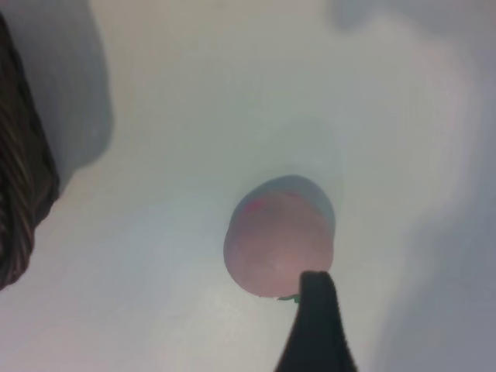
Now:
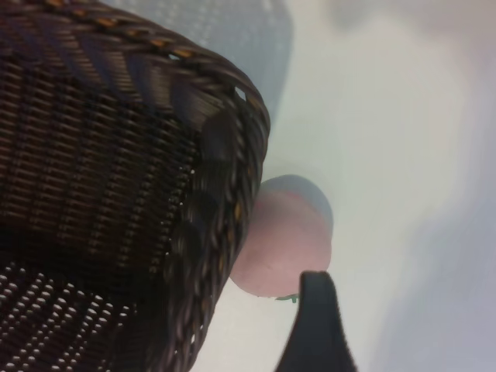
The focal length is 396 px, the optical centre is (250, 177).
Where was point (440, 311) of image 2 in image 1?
[441, 311]
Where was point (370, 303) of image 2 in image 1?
[370, 303]
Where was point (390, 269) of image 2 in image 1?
[390, 269]
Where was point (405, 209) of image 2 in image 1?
[406, 209]
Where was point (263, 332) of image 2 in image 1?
[264, 331]
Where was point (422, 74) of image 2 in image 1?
[423, 74]
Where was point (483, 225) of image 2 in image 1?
[484, 224]
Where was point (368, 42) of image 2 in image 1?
[368, 42]
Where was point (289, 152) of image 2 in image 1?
[290, 152]
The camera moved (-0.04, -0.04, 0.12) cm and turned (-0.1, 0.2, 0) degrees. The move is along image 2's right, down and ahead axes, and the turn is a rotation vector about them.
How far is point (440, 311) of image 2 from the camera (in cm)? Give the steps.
Match in image 1: (441, 311)
Lens distortion: small
With the camera's turn undone = (441, 311) rotated by (0.1, -0.2, 0) degrees = (439, 310)
Parallax in x = 439 − 440 = -1 px, too small to triangulate
Depth ≈ 26.5 cm
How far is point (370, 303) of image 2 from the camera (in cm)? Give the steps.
Match in image 1: (370, 303)
Lens distortion: small
With the camera's turn undone = (370, 303) rotated by (0.1, -0.2, 0) degrees = (368, 302)
Parallax in x = 368 − 370 = -2 px, too small to triangulate
Depth ≈ 26.8 cm
